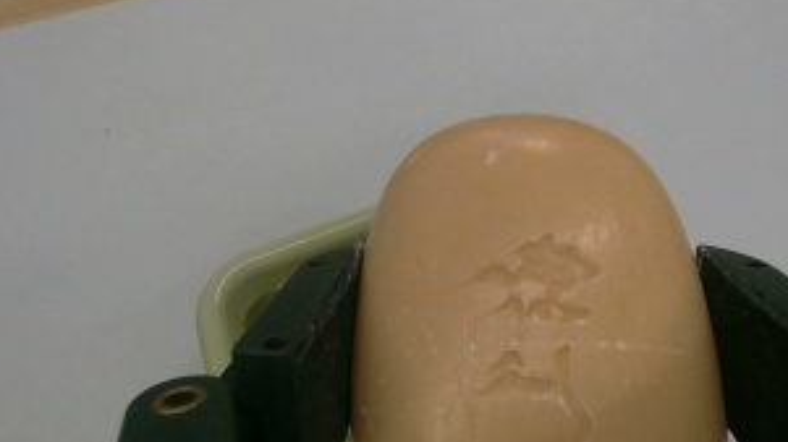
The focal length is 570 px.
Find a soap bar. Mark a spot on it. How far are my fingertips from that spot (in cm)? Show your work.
Where the fingertips would meet: pixel (517, 291), depth ≈ 11.4 cm
Soap bar: pixel (540, 425), depth ≈ 7.1 cm
Ahead = object depth - fingertip depth = 7.1 - 11.4 = -4.3 cm
Right of the fingertips ≈ -0.1 cm
Down from the fingertips ≈ 1.4 cm
Total distance = sqrt(ahead^2 + right^2 + down^2) = sqrt((-4.3)^2 + (-0.1)^2 + 1.4^2) = 4.5 cm
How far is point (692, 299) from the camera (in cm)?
8.5
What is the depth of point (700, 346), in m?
0.082
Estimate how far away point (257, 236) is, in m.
0.216
